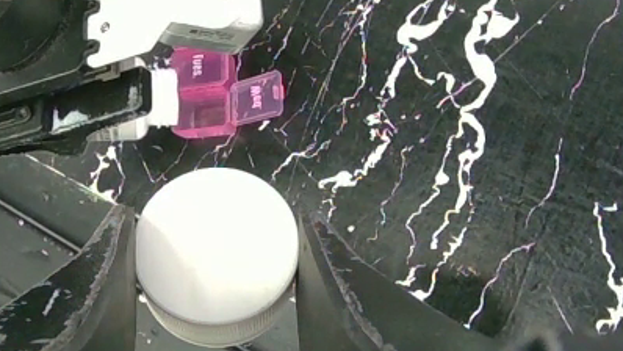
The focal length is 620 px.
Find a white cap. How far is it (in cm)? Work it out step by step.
Location: (218, 240)
Endpoints: (217, 168), (217, 347)
Size in pixels = 347 - 168 = 179 px
Real size ≈ 4.0 cm
Depth = focal length × real size / size in pixels = 620 × 4.0 / 179 = 13.9 cm
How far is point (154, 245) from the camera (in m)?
0.14
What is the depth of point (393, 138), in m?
0.37
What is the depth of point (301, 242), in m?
0.13
